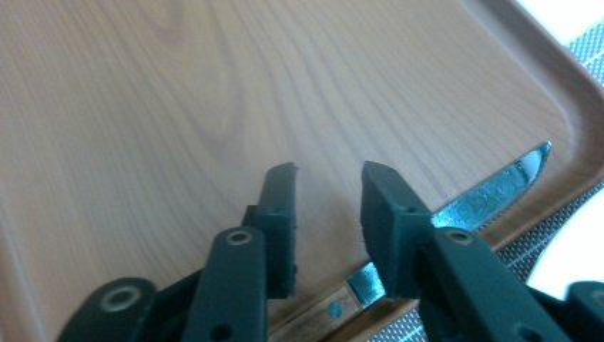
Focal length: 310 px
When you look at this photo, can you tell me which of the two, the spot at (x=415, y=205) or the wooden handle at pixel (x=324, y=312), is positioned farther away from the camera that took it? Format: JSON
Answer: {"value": "wooden handle at pixel (x=324, y=312)"}
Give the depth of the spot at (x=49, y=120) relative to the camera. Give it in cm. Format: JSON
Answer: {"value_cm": 15.7}
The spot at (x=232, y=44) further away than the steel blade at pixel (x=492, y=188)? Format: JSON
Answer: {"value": true}
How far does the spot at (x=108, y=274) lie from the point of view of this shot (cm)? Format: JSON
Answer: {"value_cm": 13.7}
